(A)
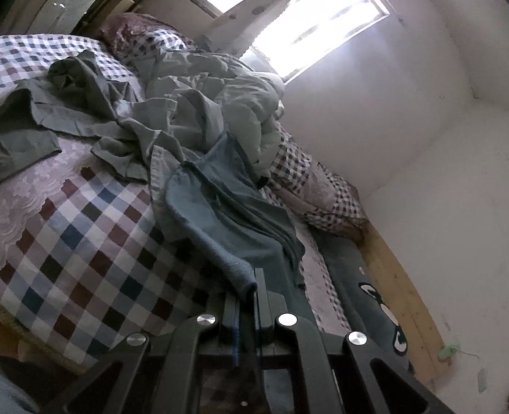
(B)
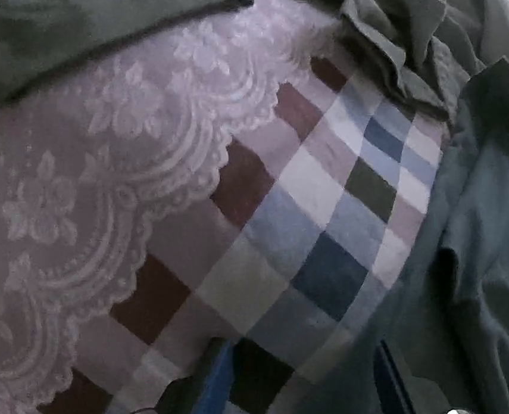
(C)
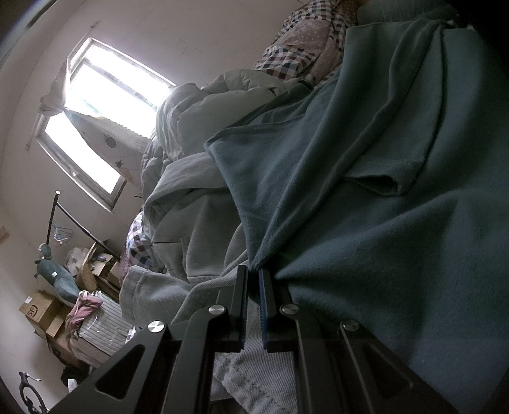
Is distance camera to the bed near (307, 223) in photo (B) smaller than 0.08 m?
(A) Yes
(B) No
(B)
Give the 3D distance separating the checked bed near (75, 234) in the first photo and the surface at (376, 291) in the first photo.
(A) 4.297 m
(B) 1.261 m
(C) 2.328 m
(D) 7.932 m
(B)
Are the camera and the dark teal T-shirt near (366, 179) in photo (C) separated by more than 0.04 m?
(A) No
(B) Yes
(B)
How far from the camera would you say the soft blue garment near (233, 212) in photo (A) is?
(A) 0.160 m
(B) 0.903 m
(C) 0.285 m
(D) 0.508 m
(D)
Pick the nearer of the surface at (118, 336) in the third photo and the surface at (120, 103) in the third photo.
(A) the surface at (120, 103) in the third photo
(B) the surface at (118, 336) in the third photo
(B)
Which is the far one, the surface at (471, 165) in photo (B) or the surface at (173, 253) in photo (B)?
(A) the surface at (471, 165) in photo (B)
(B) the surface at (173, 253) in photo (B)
(A)
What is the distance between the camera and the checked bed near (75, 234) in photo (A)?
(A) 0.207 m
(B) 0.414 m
(A)
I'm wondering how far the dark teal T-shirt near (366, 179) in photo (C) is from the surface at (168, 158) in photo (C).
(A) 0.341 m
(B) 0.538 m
(B)
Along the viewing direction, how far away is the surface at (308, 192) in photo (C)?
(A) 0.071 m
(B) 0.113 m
(B)
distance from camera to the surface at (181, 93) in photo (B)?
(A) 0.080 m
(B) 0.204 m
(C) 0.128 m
(C)
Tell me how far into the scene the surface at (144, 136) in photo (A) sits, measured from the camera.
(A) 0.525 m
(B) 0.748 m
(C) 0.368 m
(C)
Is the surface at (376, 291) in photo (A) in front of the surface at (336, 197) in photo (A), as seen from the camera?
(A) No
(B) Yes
(B)
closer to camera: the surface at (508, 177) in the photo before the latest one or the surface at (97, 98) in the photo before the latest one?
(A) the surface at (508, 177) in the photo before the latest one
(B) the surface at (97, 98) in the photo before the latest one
(B)
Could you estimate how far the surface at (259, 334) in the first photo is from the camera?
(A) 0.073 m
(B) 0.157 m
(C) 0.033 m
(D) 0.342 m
(A)
